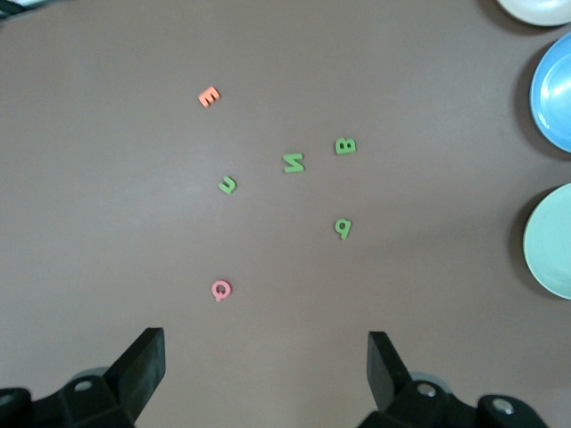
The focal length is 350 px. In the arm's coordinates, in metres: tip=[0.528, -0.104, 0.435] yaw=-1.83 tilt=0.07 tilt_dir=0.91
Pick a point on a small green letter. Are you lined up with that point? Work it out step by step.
Small green letter: pixel (343, 225)
Going straight down, the gripper lands at: (299, 238)
Error right in the image ≈ 0.077 m
Error up in the image ≈ 0.021 m
Image right, in the arm's axes = (cos(yaw), sin(yaw)) = (cos(-1.83), sin(-1.83)) = (-0.256, -0.967)
Image up, in the arm's axes = (-sin(yaw), cos(yaw)) = (0.967, -0.256)
Move = error right · image right + error up · image up = 0.077 · (-0.256, -0.967) + 0.021 · (0.967, -0.256) = (0.001, -0.080) m
New position = tip + move = (0.528, -0.104) + (0.001, -0.080) = (0.529, -0.184) m
Length of the move = √(0.001² + (-0.080)²) = 0.080 m
Lined up (within 0.02 m)? 0.080 ≥ 0.02, so no
